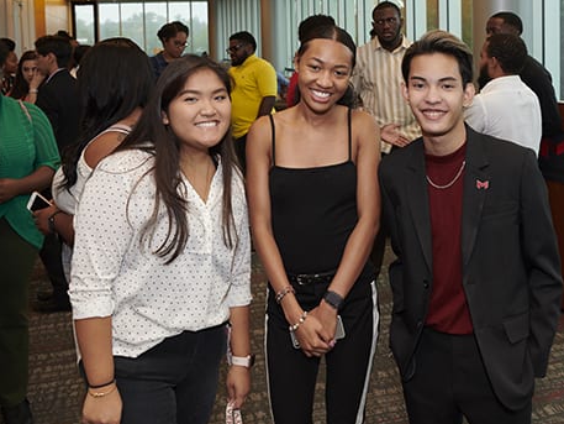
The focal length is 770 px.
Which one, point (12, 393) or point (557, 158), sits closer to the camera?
point (12, 393)

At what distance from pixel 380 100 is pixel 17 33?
14.8m

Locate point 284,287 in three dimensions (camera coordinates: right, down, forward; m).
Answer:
(0.01, 0.22, 2.26)

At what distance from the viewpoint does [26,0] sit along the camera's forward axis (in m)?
19.5

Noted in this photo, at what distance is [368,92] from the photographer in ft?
16.8

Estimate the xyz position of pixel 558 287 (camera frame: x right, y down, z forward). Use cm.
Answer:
(70, 19, 191)

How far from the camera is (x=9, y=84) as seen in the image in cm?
664

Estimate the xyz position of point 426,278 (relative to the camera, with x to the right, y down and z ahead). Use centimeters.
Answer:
(37, 17, 195)

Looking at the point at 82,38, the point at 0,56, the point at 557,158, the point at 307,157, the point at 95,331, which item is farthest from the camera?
the point at 82,38

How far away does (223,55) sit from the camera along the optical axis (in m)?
27.5

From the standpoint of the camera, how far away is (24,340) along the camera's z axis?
11.1 ft

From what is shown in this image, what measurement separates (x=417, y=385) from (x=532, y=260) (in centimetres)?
45

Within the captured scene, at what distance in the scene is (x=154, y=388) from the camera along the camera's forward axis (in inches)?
75.3

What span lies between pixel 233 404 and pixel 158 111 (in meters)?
0.82

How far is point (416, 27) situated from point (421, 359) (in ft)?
30.3

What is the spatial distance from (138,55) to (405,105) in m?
2.89

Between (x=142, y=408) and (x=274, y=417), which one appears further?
(x=274, y=417)

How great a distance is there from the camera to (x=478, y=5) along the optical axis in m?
7.18

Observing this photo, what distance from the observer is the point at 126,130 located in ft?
7.15

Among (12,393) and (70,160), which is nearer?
(70,160)

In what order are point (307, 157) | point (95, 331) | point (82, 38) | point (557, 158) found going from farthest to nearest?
point (82, 38) → point (557, 158) → point (307, 157) → point (95, 331)

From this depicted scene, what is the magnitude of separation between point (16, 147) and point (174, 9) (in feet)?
86.8

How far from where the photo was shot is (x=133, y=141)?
6.21 feet
